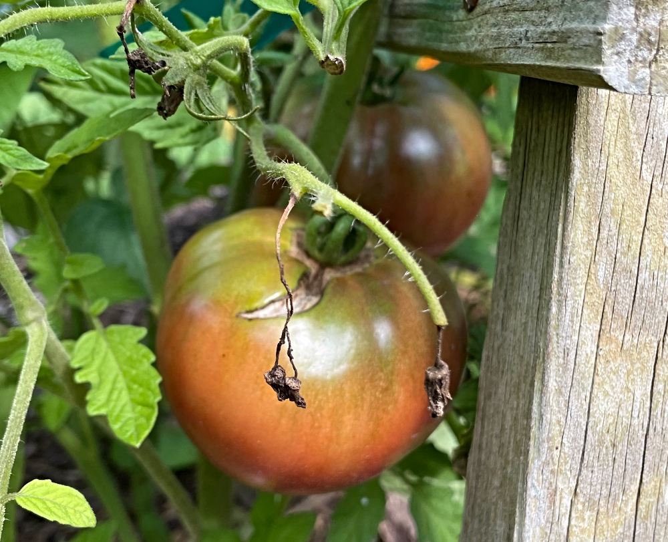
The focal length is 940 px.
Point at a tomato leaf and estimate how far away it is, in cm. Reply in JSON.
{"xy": [119, 380], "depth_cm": 27.1}
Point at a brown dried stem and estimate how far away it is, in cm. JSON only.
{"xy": [278, 373], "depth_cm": 22.1}
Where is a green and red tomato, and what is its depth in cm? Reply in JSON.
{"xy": [328, 350], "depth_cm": 26.1}
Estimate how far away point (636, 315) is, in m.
0.246
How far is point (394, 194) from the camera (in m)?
0.349
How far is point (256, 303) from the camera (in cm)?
26.8
